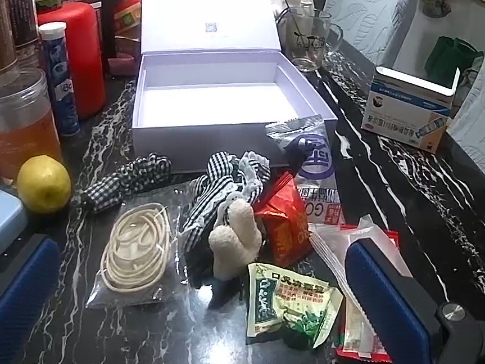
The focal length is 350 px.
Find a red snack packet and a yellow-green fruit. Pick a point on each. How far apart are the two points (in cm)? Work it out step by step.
Red snack packet: pixel (282, 210), depth ≈ 26.2 cm
Yellow-green fruit: pixel (42, 182), depth ≈ 28.7 cm
Offset in the image plane ≈ 20.8 cm
Depth offset = 28.7 - 26.2 = 2.5 cm
Total distance = √(offset in the image plane² + depth offset²) = √(20.8² + 2.5²) = 20.9 cm
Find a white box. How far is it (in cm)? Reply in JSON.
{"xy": [407, 108], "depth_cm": 39.3}
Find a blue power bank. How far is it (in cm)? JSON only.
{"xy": [1, 218], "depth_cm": 26.8}
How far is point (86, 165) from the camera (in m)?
0.382
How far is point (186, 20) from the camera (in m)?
0.540
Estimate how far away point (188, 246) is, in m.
0.250
